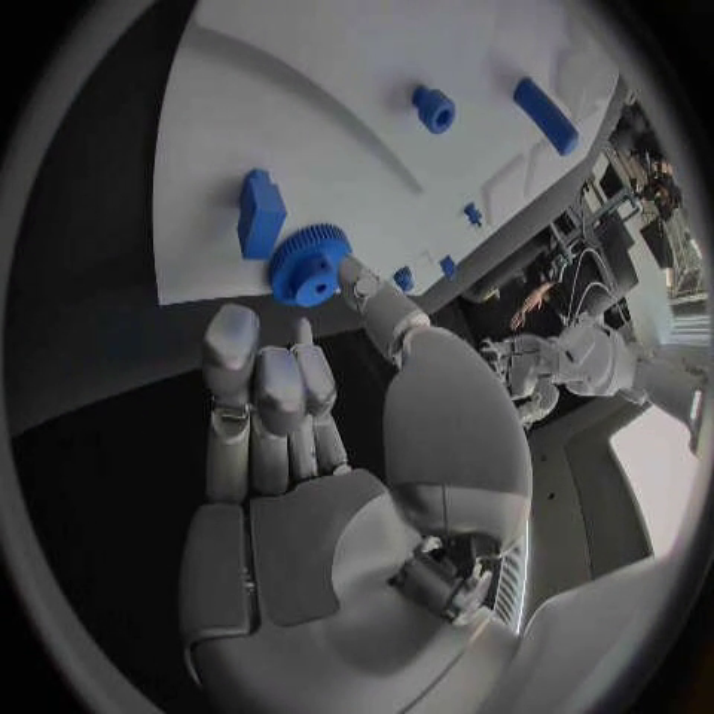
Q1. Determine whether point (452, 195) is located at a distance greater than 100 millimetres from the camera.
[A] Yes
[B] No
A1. [A] Yes

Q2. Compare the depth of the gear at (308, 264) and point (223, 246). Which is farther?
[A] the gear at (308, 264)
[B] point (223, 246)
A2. [A] the gear at (308, 264)

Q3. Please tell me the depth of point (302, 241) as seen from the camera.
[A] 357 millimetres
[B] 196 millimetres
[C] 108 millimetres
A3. [C] 108 millimetres

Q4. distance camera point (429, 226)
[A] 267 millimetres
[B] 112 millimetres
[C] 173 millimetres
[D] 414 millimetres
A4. [C] 173 millimetres

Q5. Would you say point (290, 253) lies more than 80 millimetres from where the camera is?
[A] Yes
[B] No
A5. [A] Yes

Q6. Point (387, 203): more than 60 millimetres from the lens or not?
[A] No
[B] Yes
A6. [B] Yes

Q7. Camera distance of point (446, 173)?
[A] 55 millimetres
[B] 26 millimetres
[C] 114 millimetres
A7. [C] 114 millimetres

